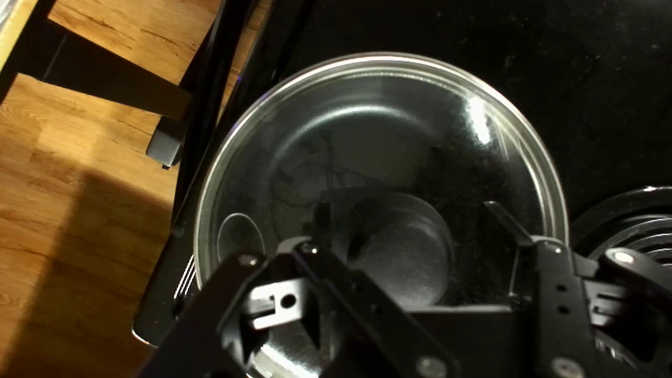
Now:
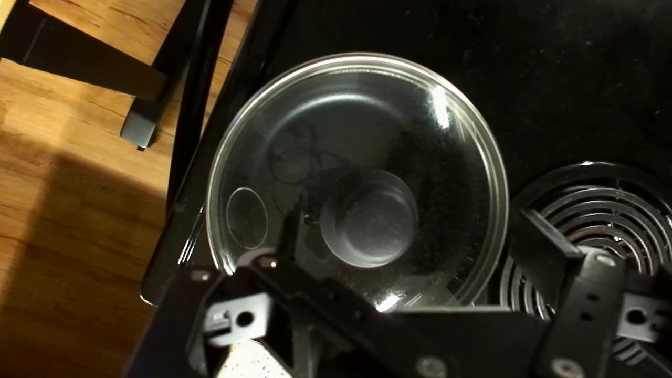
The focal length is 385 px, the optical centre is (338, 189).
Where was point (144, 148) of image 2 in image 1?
[168, 166]
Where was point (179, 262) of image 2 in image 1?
[176, 295]
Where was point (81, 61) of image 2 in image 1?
[104, 79]
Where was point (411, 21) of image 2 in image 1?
[443, 24]
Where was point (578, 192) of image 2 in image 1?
[647, 222]
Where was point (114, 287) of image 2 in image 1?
[134, 307]
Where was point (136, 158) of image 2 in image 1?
[160, 177]
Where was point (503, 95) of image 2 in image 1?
[552, 107]
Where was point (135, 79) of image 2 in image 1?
[159, 98]
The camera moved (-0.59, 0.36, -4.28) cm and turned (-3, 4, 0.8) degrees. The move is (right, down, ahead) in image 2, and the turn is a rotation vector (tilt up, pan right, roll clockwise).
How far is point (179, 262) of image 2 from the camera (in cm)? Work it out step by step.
Match in image 1: (176, 295)
Lens distortion: small
With the camera's turn undone = (176, 295) rotated by (3, -4, -0.8) degrees = (147, 279)
Disparity in x = 147 - 179 = -32 px
Pixels from centre = 147 - 338 = -191 px
Depth = (focal length * move right - pixels from centre * move ahead) / disparity = (385 * (-0.59) - (-191) * (-4.28)) / (-32) = (-227.15 - 817.48) / (-32) = -1044.63 / (-32) = 32.6 cm
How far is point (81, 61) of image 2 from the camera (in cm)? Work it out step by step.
Match in image 1: (104, 79)
Lens distortion: small
With the camera's turn undone = (104, 79) rotated by (3, -4, -0.8) degrees = (59, 55)
Disparity in x = 59 - 81 = -22 px
Pixels from centre = 59 - 338 = -279 px
Depth = (focal length * move right - pixels from centre * move ahead) / disparity = (385 * (-0.59) - (-279) * (-4.28)) / (-22) = (-227.15 - 1194.12) / (-22) = -1421.27 / (-22) = 64.6 cm
